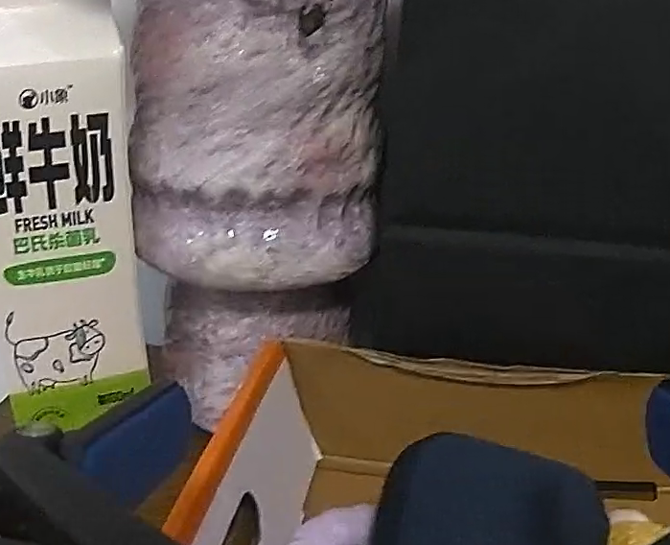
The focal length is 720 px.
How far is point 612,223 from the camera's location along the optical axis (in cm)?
29.6

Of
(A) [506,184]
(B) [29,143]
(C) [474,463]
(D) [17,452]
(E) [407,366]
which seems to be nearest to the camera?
(D) [17,452]

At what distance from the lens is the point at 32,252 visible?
294mm

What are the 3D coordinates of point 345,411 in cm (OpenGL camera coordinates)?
(0.4, -6.6, -33.6)

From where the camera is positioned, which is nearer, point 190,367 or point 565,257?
point 565,257

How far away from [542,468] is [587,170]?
0.136m

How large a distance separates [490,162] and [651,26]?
0.091 metres

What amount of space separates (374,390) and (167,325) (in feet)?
0.396

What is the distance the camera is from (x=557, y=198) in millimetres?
298

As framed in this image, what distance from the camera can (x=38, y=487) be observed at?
0.270ft

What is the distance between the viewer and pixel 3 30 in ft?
0.885

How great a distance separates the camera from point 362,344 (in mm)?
341

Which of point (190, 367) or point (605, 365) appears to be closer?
point (605, 365)

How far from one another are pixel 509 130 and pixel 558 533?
16.8 cm

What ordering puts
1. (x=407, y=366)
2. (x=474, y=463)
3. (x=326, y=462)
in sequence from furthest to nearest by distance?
(x=326, y=462) → (x=407, y=366) → (x=474, y=463)

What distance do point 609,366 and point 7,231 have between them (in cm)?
27.7

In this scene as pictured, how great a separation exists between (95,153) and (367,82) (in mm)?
124

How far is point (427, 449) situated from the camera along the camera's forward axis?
22.4 centimetres

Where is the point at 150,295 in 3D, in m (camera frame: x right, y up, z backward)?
(-0.098, -0.013, -0.372)

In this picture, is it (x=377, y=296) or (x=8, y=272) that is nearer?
(x=8, y=272)

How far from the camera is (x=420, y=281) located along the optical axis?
0.320m

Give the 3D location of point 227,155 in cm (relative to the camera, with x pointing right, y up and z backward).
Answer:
(-4.6, 4.9, -29.9)

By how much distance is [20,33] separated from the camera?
0.272m
